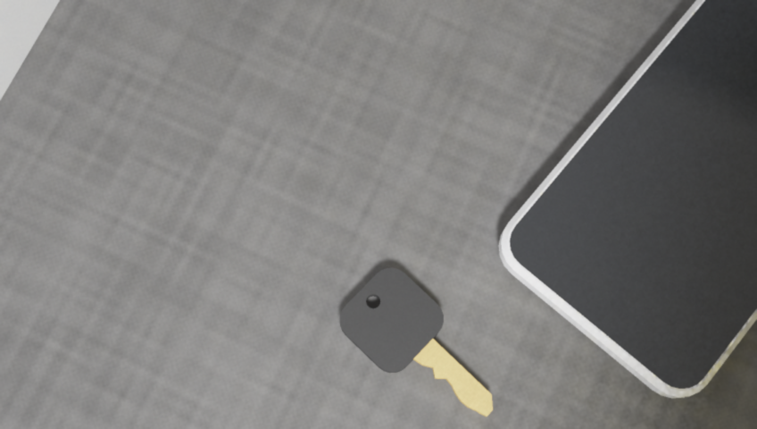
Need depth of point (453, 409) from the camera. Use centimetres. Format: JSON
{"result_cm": 26.7}
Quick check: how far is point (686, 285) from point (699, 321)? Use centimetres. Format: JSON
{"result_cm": 1.0}
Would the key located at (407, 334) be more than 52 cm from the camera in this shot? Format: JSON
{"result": false}
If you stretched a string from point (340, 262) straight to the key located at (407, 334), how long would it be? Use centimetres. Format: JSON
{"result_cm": 2.8}
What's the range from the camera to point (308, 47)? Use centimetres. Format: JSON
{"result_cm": 29.2}
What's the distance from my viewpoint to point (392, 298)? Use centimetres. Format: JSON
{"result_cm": 27.0}
